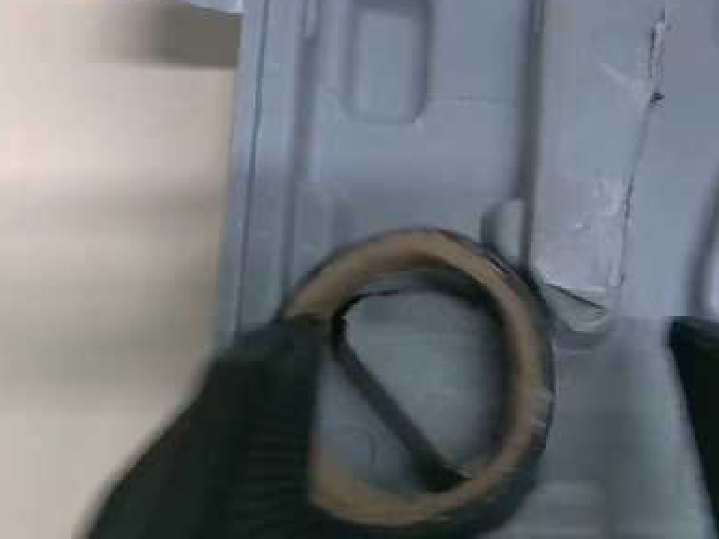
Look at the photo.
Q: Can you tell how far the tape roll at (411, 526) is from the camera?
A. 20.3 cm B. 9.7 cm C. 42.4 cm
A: B.
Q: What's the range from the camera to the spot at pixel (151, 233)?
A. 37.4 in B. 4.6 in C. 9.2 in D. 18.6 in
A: B.
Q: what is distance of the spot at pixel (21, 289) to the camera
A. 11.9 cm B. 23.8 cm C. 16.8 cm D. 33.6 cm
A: A.
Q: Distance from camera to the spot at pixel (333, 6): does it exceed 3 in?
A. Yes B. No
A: A.
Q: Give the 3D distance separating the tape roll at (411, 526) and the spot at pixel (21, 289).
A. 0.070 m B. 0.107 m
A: A.
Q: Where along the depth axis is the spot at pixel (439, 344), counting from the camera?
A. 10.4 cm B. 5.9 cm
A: A.
